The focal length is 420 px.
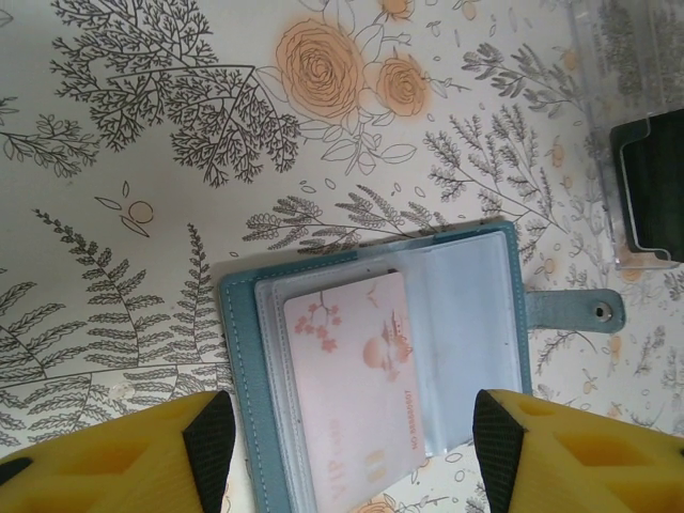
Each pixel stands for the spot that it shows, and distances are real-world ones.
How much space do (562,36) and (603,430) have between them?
26.2 cm

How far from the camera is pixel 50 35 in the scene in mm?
123

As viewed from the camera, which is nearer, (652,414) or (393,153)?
(393,153)

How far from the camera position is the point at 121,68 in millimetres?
133

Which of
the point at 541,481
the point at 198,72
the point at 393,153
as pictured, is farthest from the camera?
the point at 393,153

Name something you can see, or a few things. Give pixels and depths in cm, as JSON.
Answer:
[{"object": "card holder", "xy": [241, 354], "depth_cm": 14.6}]

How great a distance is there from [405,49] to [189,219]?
12.6 centimetres

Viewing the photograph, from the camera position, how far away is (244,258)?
153 mm

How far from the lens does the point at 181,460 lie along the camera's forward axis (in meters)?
0.07

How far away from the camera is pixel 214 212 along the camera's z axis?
0.484 feet

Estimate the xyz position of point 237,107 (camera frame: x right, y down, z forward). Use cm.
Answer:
(-4.0, -5.5, 15.2)

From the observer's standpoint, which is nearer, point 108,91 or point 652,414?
point 108,91

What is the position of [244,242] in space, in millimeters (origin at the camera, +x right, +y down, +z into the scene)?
(-37, -6, 153)

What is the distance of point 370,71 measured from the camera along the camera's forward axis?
181 mm

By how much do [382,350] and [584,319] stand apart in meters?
0.11

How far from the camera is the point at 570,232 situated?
0.26 m

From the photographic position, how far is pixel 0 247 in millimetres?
117

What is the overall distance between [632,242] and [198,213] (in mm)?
277
